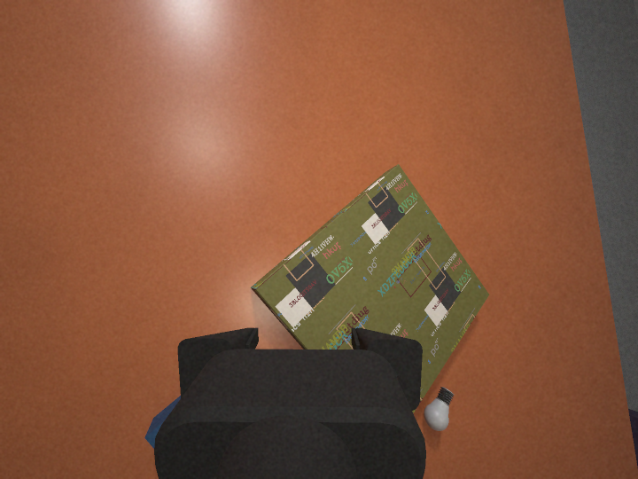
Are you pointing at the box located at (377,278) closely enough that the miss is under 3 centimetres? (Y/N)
N.

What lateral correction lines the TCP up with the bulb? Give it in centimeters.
11.4 right

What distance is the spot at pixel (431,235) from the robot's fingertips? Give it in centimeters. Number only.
14.8

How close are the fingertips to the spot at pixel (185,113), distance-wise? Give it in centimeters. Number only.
18.4

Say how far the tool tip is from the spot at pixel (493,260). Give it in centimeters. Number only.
25.1

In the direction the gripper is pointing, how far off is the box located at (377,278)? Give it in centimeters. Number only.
4.0

